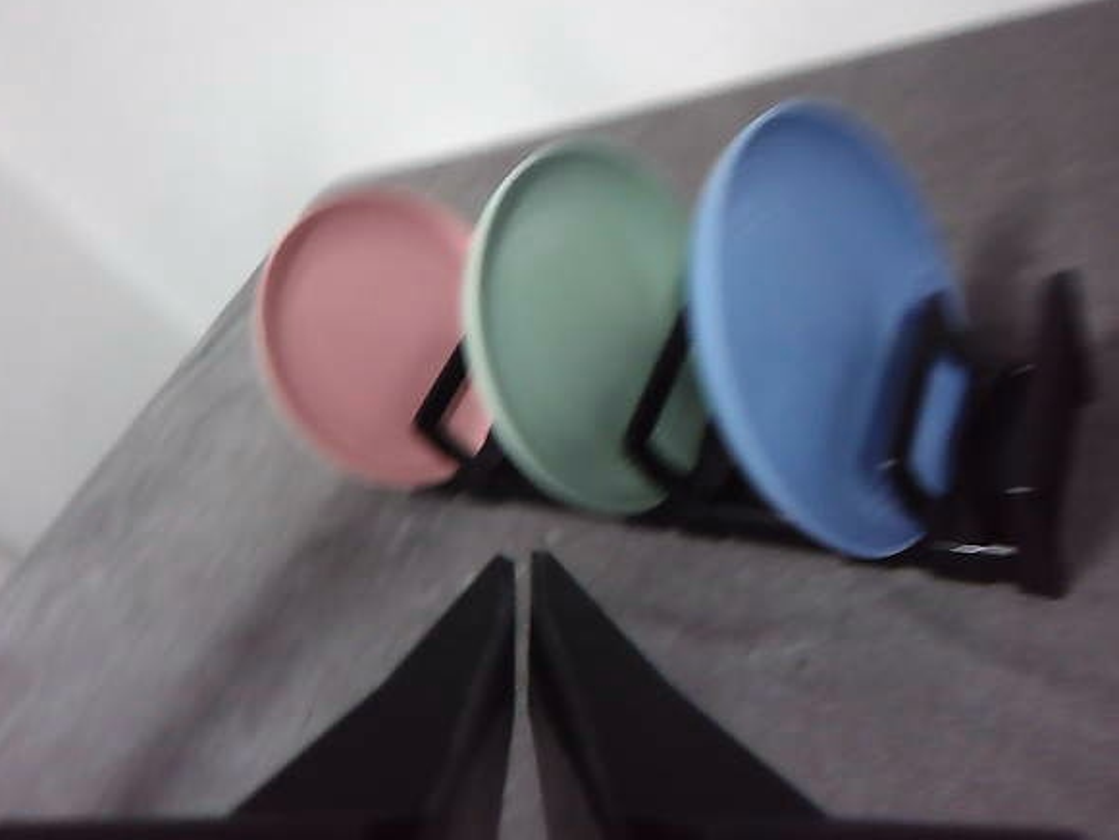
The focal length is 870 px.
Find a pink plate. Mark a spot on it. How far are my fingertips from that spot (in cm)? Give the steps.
Where the fingertips would meet: at (524, 583), depth ~ 12.3 cm
Pink plate: at (359, 289), depth ~ 58.4 cm
Forward = object depth - fingertip depth = 58.4 - 12.3 = 46.1 cm
Right of the fingertips ~ -10.8 cm
Down from the fingertips ~ -8.7 cm
Straight-line distance = sqrt(forward**2 + right**2 + down**2) = sqrt(46.1**2 + (-10.8)**2 + (-8.7)**2) = 48.1 cm
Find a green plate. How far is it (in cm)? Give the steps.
Location: (576, 257)
Edges: (553, 495), (588, 143)
Apparent span = sqrt((588 - 553)**2 + (495 - 143)**2) = 354 px
Physical span ~ 18.3 cm
Distance = focal length * physical span / apparent span = 870 * 18.3 / 354 = 45.0 cm
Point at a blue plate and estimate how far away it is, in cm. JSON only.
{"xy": [817, 253], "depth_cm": 40.8}
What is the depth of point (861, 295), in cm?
42.8
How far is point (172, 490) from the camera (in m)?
0.804
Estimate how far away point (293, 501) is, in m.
0.694
